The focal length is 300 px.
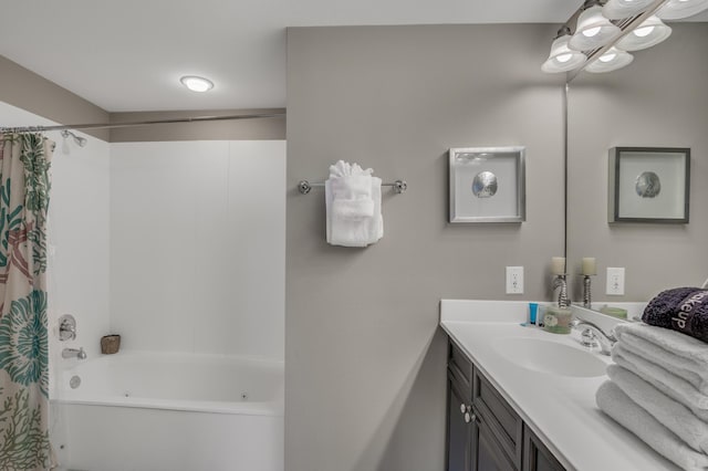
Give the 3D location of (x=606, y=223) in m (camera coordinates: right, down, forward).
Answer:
(1.06, -0.05, 1.25)

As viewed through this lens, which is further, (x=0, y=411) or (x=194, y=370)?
(x=194, y=370)

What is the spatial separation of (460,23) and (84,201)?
281 centimetres

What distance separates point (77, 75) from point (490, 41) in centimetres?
253

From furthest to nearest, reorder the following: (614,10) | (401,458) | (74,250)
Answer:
(74,250) > (401,458) > (614,10)

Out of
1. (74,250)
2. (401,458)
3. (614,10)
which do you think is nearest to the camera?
(614,10)

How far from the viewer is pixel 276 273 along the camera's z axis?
2404 mm

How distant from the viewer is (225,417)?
5.31ft

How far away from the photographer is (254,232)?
241 centimetres

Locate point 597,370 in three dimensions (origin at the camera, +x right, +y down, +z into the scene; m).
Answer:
(0.87, 0.49, 1.07)

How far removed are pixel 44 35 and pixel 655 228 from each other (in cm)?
290

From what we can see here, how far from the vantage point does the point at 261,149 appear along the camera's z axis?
94.6 inches

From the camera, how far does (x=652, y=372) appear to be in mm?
590

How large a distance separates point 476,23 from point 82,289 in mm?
3120

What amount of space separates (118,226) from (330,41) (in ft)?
7.40

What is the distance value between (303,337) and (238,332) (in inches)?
44.5

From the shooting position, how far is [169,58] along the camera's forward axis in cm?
176

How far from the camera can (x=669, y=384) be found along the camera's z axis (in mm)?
551

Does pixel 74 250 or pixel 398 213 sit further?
pixel 74 250

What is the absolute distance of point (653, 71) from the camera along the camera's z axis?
3.51ft

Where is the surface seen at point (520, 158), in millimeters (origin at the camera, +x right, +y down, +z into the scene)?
(828, -382, 1491)

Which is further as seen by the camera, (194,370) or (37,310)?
(194,370)

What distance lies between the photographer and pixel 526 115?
59.6 inches
